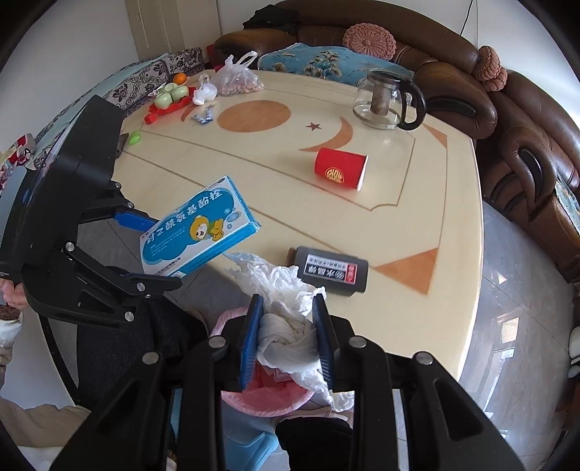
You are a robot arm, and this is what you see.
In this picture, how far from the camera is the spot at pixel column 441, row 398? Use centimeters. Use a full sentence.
The distance between the lens and the spot at pixel column 441, row 398 is 4.5 cm.

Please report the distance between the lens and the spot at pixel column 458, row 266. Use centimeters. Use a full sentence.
The estimated depth of the spot at pixel column 458, row 266 from the camera is 30.4 cm.

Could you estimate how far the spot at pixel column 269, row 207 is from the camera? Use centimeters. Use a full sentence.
In camera coordinates, the spot at pixel column 269, row 207 has a depth of 37.0 cm.

